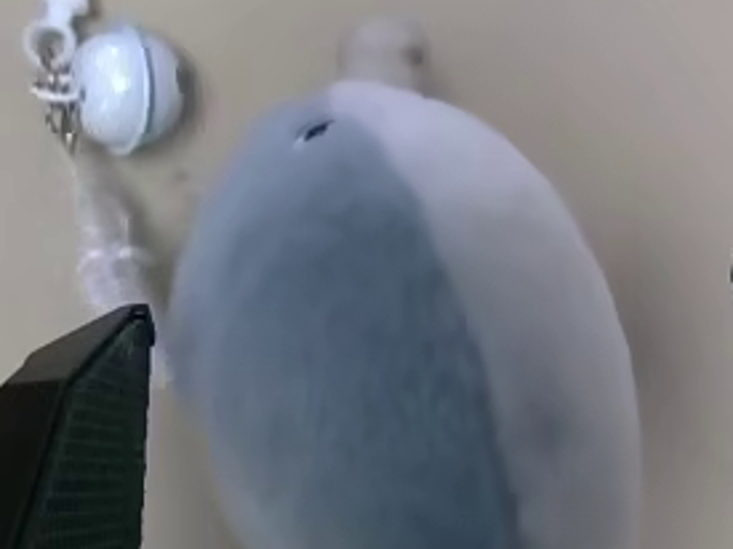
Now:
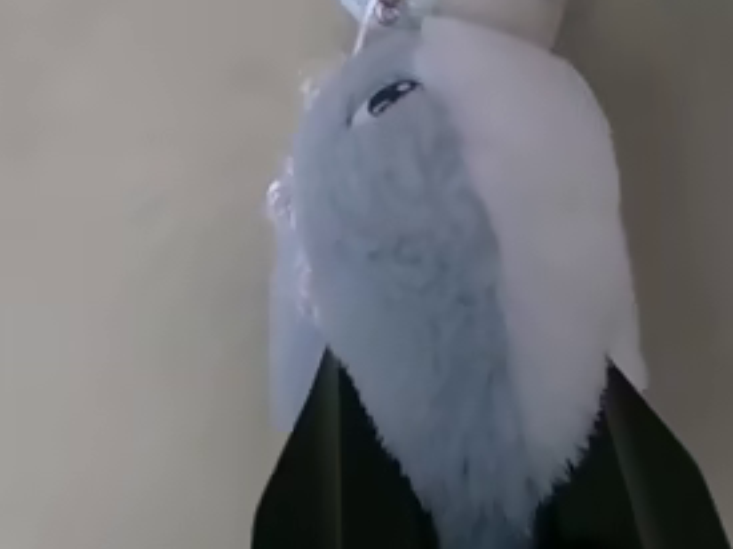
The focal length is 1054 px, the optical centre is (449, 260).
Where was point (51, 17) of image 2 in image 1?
out of view
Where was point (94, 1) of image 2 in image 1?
out of view
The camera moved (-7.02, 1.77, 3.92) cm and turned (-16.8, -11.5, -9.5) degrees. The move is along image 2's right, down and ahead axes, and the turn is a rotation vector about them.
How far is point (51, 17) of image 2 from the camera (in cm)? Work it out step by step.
Match in image 1: out of view, so can't triangulate
Estimated depth ≈ 16.4 cm
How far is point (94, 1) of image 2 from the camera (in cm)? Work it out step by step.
Match in image 1: out of view, so can't triangulate
Estimated depth ≈ 16.3 cm
